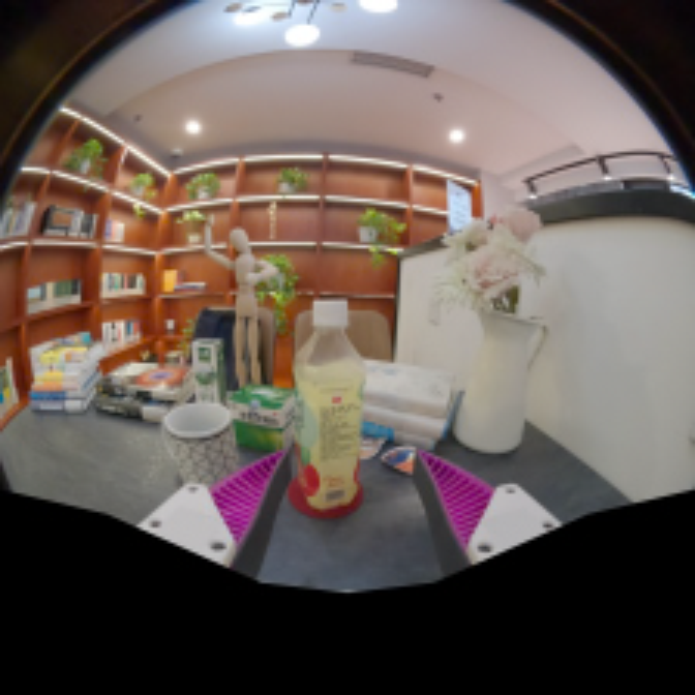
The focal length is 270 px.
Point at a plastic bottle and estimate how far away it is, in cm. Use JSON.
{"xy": [330, 373], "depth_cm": 19.5}
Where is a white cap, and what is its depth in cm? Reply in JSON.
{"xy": [327, 311], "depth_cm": 19.9}
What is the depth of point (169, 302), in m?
2.327
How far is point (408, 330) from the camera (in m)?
1.268
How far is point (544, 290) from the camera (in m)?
0.413
